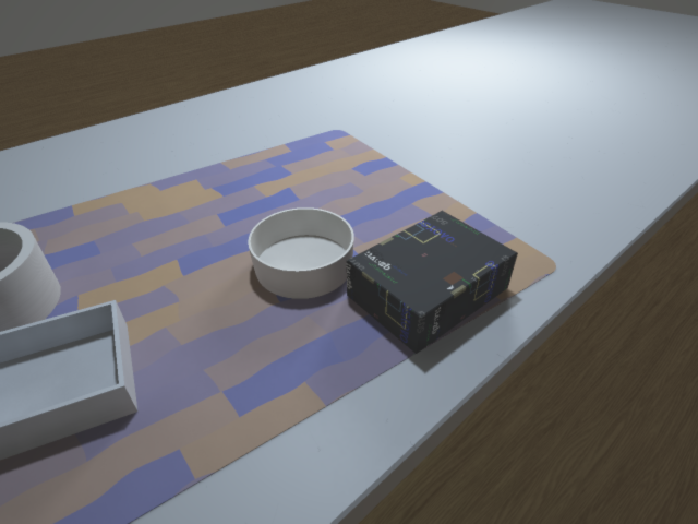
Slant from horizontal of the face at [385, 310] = 90 degrees
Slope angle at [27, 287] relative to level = 90 degrees
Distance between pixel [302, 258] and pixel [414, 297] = 122 millimeters
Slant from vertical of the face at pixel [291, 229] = 6 degrees
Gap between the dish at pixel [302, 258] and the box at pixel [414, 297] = 10 millimeters
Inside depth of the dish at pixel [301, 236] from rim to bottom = 27 millimeters
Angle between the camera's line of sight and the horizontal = 40 degrees
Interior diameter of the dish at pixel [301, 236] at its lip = 80 millimeters
